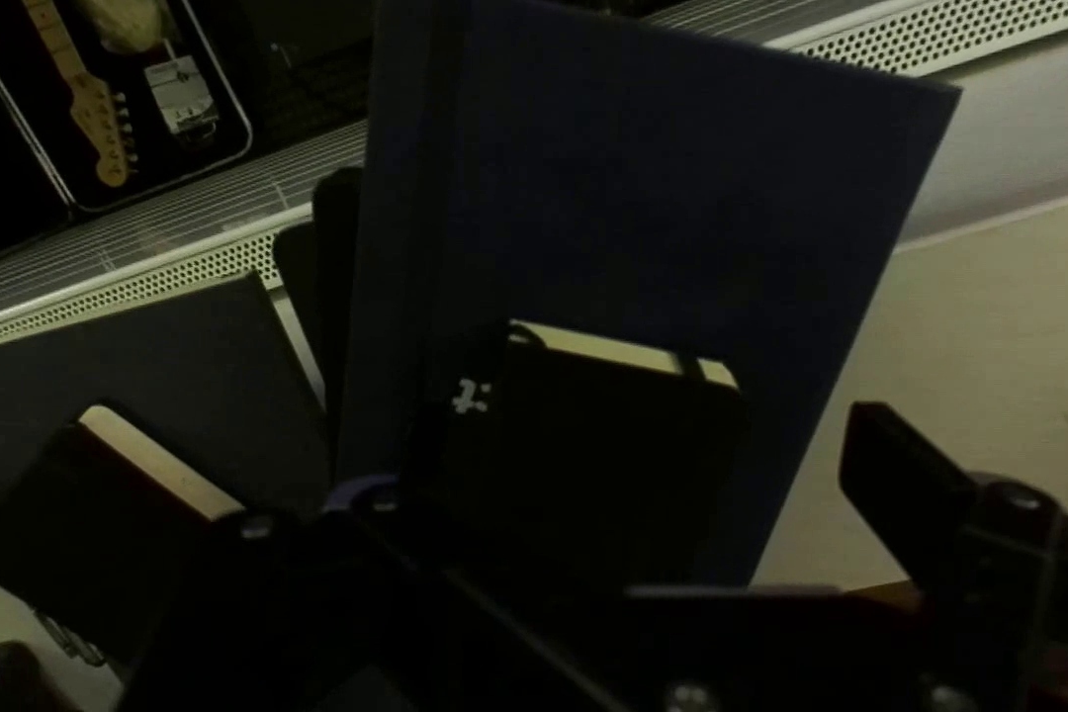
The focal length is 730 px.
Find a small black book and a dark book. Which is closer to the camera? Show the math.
Small black book: pixel (91, 535), depth ~ 26.9 cm
Dark book: pixel (641, 184), depth ~ 18.4 cm
Compare the depths: 18.4 < 26.9
Closer: dark book
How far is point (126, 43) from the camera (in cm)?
117.3
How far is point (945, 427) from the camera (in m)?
0.256
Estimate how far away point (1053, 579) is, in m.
0.092
